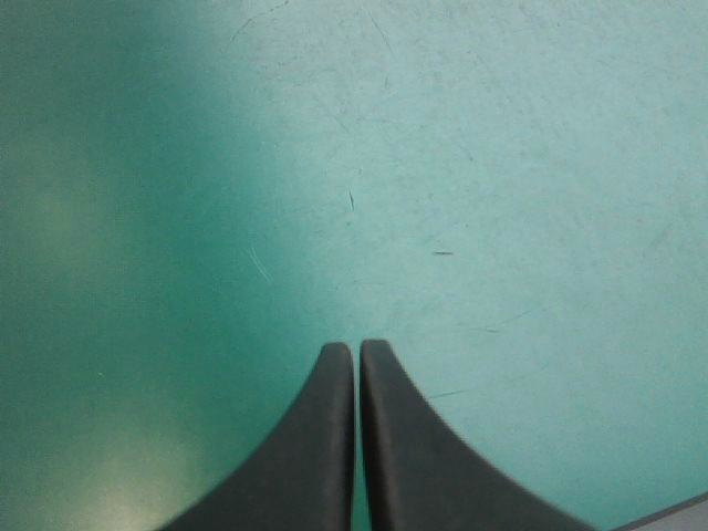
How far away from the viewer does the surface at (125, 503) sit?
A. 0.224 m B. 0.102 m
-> A. 0.224 m
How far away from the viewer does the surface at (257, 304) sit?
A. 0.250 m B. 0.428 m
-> A. 0.250 m
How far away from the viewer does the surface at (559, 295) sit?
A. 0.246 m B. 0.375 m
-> A. 0.246 m
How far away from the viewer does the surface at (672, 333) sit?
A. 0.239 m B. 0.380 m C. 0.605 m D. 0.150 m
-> A. 0.239 m
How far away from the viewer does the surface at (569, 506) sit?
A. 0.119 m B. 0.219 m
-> B. 0.219 m
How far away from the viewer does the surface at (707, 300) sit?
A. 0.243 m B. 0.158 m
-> A. 0.243 m
